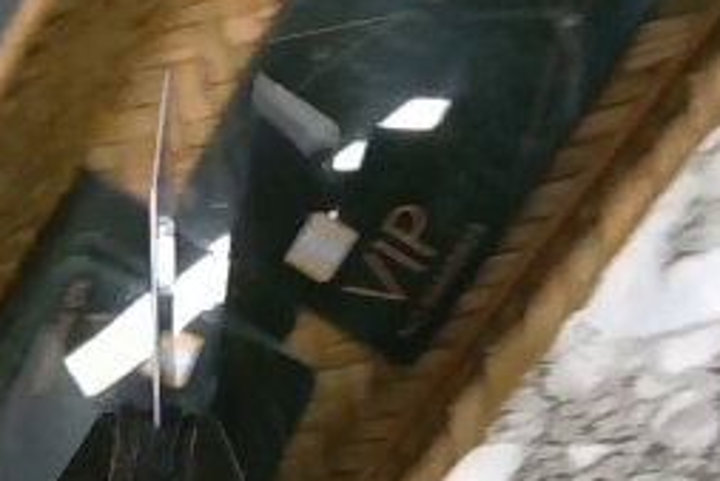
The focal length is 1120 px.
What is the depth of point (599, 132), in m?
0.192
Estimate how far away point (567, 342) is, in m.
0.202
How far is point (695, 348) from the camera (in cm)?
19.7
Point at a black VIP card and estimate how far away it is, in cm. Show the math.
Position in the image: (468, 1)
Endpoints: (282, 11), (553, 154)
Apparent span = √((553 - 282)² + (154 - 11)²) = 306 px
Real span ≈ 5.4 cm
Depth = focal length × real span / apparent span = 1120 × 5.4 / 306 = 19.8 cm
